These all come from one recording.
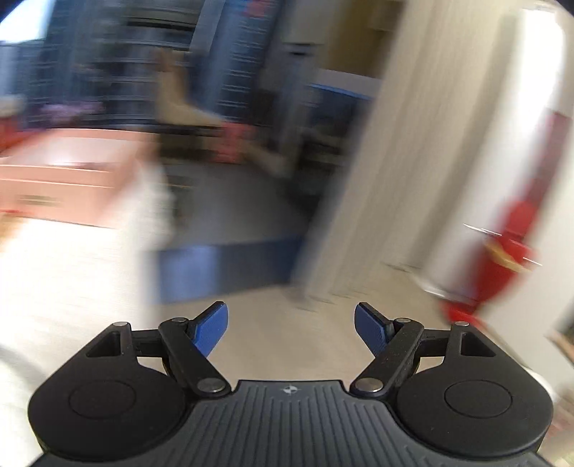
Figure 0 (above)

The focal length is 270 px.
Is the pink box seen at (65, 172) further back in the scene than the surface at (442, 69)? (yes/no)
No

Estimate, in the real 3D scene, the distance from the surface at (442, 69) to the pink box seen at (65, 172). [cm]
101.3 cm

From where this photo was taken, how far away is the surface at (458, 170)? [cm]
116.4 cm

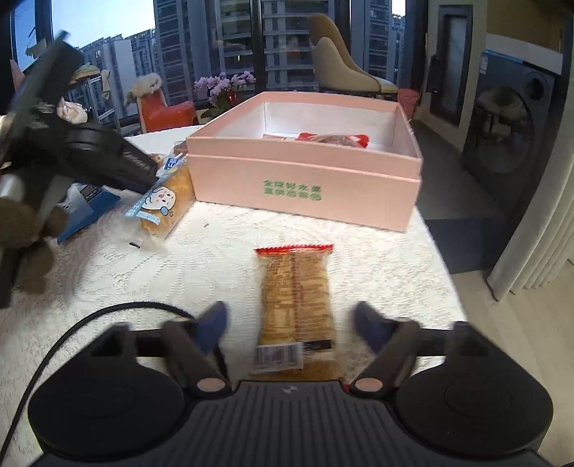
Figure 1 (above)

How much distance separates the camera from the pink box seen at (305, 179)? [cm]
20.4 cm

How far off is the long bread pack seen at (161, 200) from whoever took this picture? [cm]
20.3 cm

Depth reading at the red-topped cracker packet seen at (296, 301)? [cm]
15.8 cm

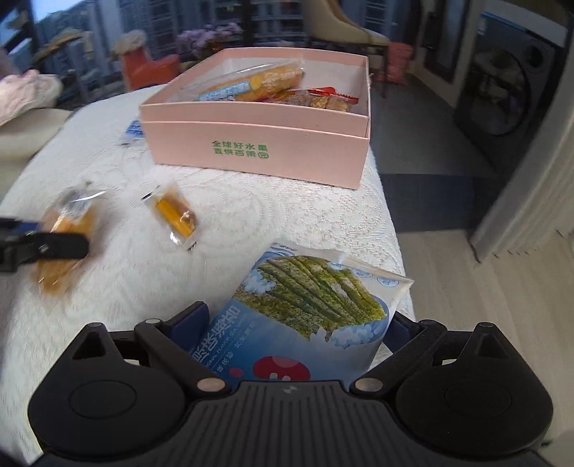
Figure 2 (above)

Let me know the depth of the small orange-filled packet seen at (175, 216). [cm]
17.1 cm

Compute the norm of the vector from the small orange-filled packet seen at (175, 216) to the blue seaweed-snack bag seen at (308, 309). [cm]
11.4 cm

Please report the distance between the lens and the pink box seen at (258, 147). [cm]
19.5 cm

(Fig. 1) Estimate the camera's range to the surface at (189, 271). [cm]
18.8 cm

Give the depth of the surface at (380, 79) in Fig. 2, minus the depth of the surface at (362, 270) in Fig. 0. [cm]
62.9 cm

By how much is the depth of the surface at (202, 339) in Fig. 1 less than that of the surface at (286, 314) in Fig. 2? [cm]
2.0 cm

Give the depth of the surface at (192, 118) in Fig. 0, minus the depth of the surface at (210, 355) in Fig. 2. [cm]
135.9 cm

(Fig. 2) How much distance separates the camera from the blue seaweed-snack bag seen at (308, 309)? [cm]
11.5 cm

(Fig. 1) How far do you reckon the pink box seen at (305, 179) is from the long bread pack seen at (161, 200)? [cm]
11.9 cm

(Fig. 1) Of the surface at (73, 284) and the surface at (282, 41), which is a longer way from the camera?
The surface at (282, 41)

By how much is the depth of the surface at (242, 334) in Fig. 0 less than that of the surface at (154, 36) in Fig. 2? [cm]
69.7 cm

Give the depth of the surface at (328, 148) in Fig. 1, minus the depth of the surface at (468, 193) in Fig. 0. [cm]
-95.3 cm

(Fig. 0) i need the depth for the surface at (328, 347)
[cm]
84.3 cm

